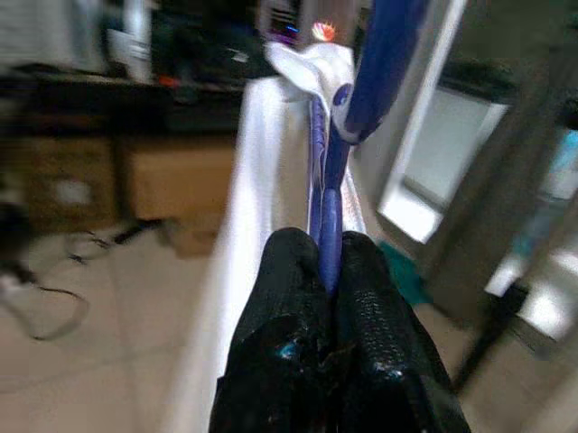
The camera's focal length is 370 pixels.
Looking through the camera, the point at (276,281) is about 71 millimeters away.
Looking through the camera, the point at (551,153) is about 990 millimeters away.
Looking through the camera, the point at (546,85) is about 995 millimeters away.
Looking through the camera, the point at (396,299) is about 68 millimeters away.
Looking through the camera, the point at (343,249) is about 84 millimeters away.
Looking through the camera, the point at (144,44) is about 1108 millimeters away.
